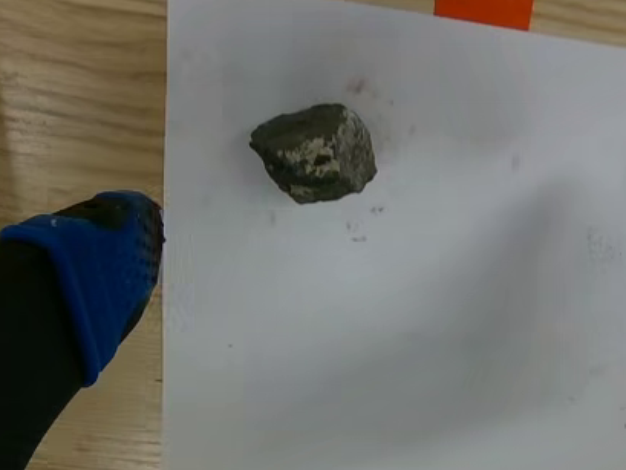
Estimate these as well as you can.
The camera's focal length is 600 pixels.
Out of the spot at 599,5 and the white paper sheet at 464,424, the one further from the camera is the white paper sheet at 464,424.
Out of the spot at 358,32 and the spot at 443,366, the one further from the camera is the spot at 443,366.
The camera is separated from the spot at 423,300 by 15.5 centimeters.
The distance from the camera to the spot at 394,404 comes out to 17.4 centimeters.
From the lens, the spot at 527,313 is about 15.5 centimeters away.
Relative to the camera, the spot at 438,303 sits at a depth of 15.5 centimeters.
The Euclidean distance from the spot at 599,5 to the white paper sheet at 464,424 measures 11.9 centimeters.
